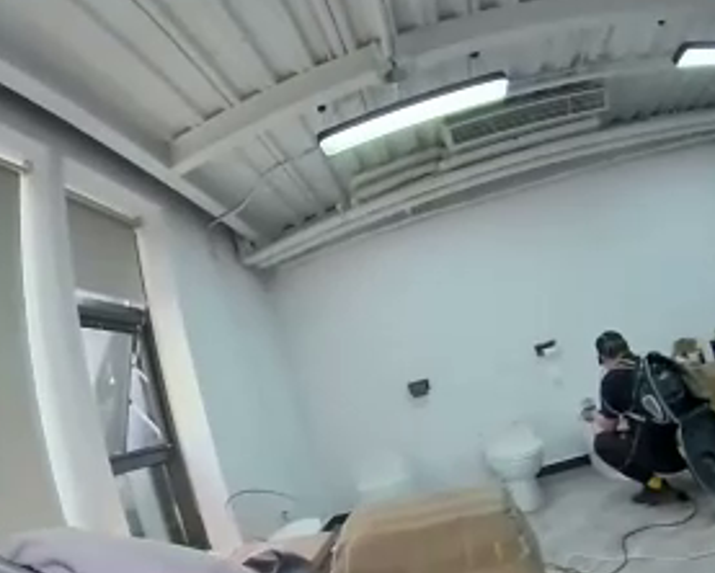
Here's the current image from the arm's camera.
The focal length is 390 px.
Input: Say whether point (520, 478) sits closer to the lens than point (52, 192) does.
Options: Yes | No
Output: No
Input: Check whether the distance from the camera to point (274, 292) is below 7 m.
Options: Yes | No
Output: Yes
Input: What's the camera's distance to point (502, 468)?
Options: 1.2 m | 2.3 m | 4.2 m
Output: 2.3 m
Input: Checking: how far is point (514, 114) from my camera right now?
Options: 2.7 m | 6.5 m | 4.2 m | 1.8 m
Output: 2.7 m
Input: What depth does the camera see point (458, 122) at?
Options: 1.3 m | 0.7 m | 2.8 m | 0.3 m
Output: 2.8 m
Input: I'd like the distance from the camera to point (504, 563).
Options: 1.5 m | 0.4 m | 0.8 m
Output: 0.8 m
